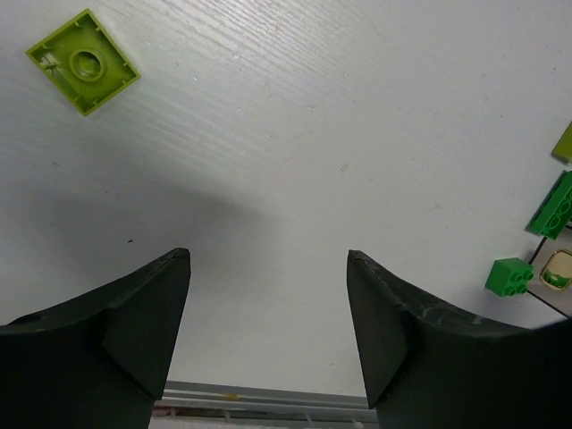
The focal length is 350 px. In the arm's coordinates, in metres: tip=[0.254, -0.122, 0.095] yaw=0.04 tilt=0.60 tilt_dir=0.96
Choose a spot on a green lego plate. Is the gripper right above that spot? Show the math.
Green lego plate: pixel (80, 57)
Going straight down, the gripper lands at: (221, 195)
Offset right in the image ≈ -0.061 m
Offset up in the image ≈ 0.079 m
Image right, in the arm's axes = (cos(yaw), sin(yaw)) = (cos(0.04), sin(0.04)) = (0.999, 0.040)
Image up, in the arm's axes = (-sin(yaw), cos(yaw)) = (-0.040, 0.999)
Move = offset right × image right + offset up × image up = -0.061 × (0.999, 0.040) + 0.079 × (-0.040, 0.999) = (-0.064, 0.076) m
Target = tip + move = (0.254, -0.122) + (-0.064, 0.076) = (0.190, -0.046) m
Length of the move = √((-0.064)² + 0.076²) = 0.099 m
Lined up (within 0.02 m)? 0.099 ≥ 0.02, so no
